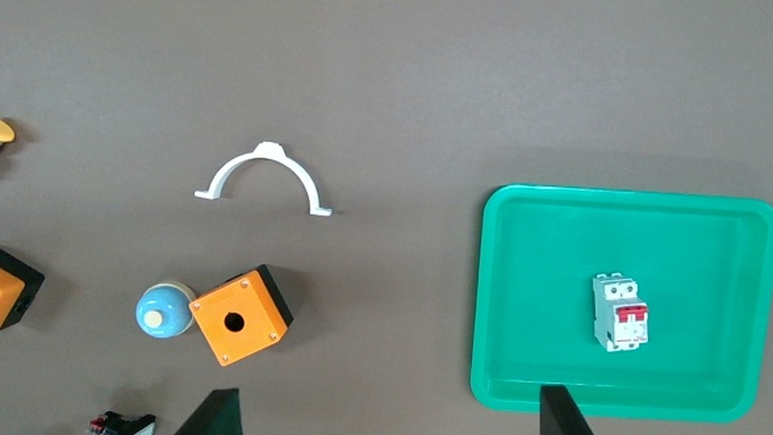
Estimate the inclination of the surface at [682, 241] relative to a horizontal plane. 1 deg
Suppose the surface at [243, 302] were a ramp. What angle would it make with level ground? 3 deg
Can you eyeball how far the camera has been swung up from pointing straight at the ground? 10 deg
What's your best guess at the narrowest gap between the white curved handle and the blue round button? 103 mm
